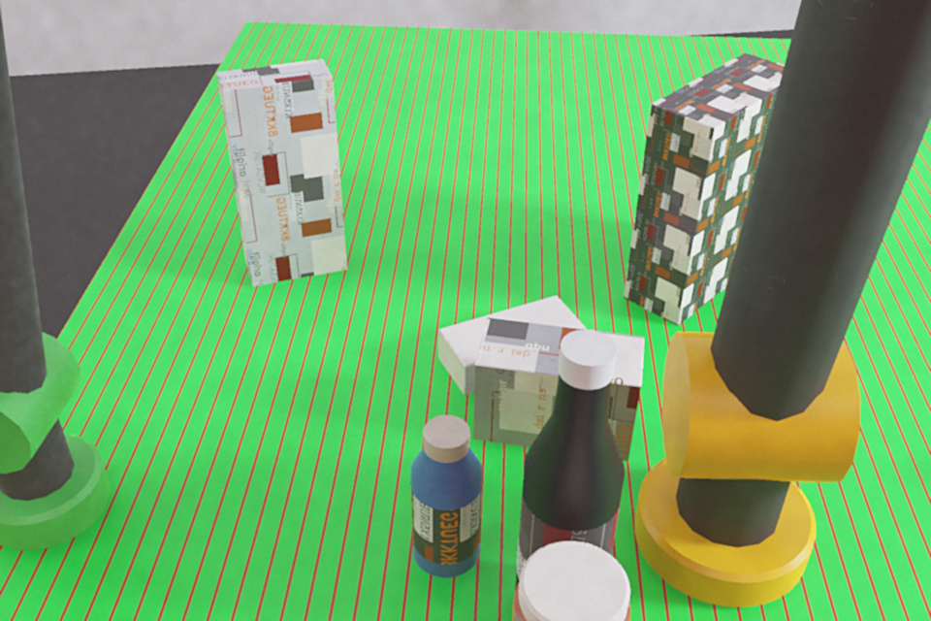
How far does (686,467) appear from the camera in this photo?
1.989 feet

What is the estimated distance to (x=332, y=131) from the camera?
87.6 cm

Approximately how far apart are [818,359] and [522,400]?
25.7 centimetres

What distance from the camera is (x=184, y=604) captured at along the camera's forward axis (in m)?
0.66

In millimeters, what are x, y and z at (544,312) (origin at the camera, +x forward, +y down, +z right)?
(867, 2, 70)

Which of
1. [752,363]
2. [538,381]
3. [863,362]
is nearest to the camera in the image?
[752,363]

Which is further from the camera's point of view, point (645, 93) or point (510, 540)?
point (645, 93)

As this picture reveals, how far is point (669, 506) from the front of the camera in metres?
0.69

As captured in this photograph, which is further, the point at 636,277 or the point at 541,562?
the point at 636,277

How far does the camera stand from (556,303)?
0.88m

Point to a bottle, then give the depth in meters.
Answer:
(446,500), 0.634 meters

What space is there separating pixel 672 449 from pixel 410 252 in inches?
17.07

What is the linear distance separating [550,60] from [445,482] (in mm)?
885

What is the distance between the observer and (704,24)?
315.1cm

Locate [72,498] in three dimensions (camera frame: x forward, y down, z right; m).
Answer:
(0.692, 0.133, -0.278)

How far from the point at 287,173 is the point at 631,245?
12.69 inches

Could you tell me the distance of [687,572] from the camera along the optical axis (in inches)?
25.98

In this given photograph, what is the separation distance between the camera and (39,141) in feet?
8.38
